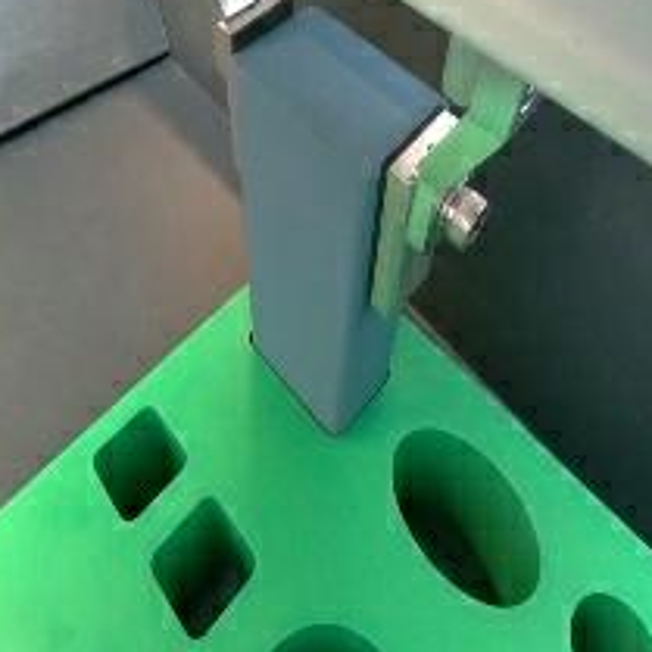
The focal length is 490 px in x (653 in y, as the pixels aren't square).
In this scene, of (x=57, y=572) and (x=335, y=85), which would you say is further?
(x=57, y=572)

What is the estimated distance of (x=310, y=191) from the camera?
0.127 metres

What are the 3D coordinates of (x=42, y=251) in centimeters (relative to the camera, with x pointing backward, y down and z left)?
(-29.0, -3.5, 17.5)

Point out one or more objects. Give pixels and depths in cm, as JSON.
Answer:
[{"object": "green board", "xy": [304, 485], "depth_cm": 17.6}]

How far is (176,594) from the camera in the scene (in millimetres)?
189

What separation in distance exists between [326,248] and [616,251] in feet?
0.444

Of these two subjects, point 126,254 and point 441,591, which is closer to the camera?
point 441,591

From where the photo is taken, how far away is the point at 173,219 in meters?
0.306

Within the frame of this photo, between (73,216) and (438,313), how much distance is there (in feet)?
0.761

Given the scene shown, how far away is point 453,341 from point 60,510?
195 millimetres

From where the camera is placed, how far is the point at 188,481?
0.572ft

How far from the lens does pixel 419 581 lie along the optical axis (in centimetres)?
16.2

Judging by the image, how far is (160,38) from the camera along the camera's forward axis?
38.9cm

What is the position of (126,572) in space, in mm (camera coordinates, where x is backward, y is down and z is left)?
(-159, 61, 66)

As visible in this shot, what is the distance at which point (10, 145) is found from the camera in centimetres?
33.6

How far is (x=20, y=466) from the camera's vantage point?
0.226 metres

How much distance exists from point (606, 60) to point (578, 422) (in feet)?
0.625

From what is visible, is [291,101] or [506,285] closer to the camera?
[291,101]
